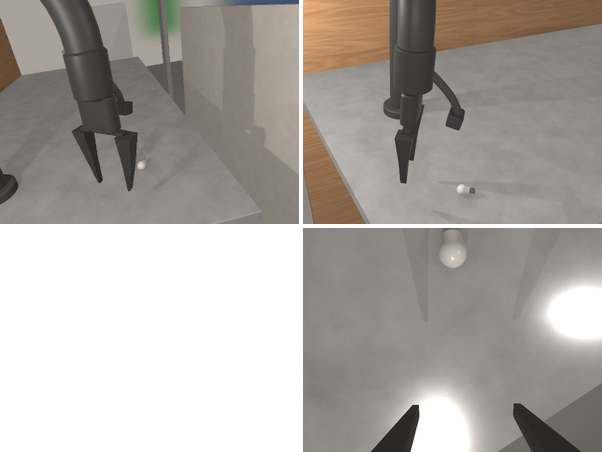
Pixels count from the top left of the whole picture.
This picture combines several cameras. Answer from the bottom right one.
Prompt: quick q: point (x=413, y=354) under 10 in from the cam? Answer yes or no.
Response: Yes

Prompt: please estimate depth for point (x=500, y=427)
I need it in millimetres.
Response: 181

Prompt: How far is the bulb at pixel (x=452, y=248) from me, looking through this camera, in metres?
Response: 0.12

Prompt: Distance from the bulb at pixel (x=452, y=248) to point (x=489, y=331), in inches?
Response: 3

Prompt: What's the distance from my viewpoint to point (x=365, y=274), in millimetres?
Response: 142

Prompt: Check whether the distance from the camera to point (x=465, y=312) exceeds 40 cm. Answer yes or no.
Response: No

